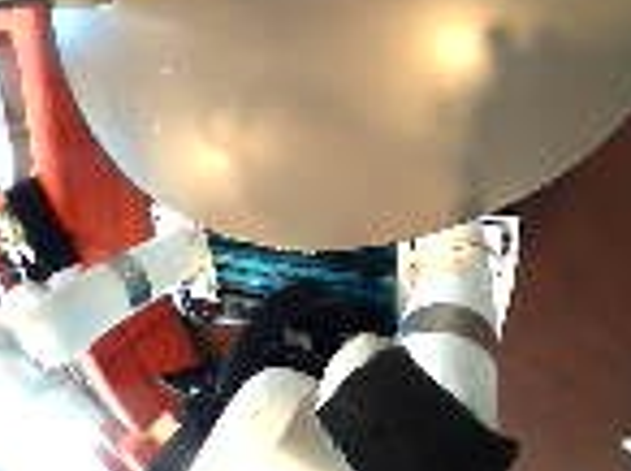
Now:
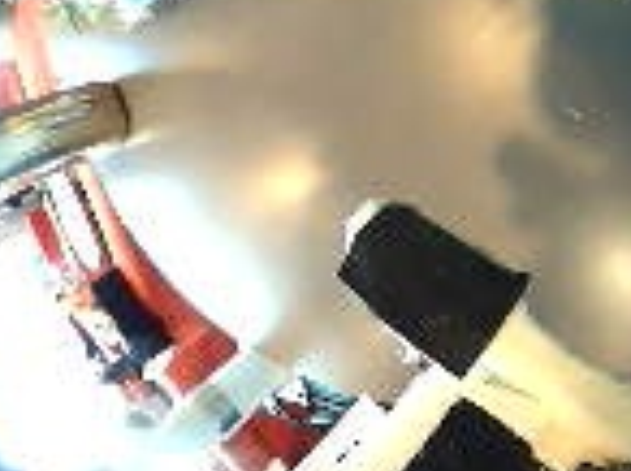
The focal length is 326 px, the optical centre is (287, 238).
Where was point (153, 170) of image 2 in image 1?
[124, 27]
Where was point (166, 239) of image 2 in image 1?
[114, 100]
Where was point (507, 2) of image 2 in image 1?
out of view
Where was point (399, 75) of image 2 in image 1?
out of view
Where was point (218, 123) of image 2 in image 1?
out of view
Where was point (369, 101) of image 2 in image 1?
out of view
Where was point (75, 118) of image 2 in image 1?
out of view
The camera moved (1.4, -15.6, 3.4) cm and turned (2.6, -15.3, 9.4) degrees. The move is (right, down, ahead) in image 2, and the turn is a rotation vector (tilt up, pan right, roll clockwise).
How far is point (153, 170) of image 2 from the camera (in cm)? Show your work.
In image 1: (124, 27)
Lens distortion: too large to triangulate
Depth: about 41.1 cm
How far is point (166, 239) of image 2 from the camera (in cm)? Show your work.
In image 1: (114, 100)
Lens distortion: too large to triangulate
Depth: about 47.7 cm
